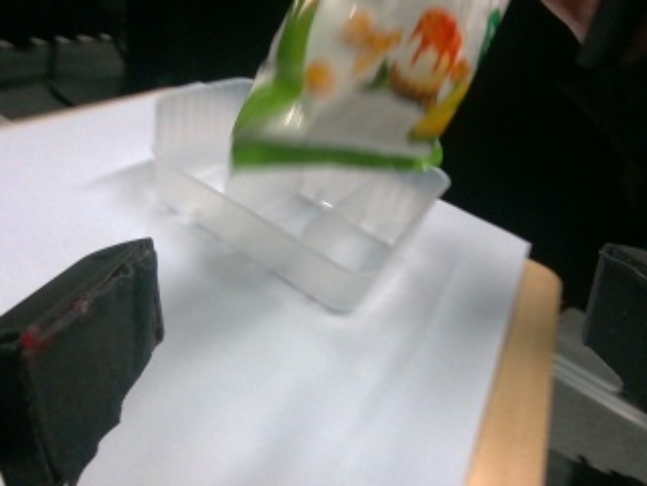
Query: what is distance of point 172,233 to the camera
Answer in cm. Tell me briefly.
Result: I'd estimate 37.4 cm.
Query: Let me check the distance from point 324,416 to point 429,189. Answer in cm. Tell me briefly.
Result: Around 21.6 cm, point to point.
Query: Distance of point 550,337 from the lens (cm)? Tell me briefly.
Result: Roughly 42.1 cm.
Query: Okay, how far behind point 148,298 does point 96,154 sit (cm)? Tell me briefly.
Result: 35.3 cm, approximately.
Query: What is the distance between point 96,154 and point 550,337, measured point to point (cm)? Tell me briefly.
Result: Straight line: 47.8 cm.
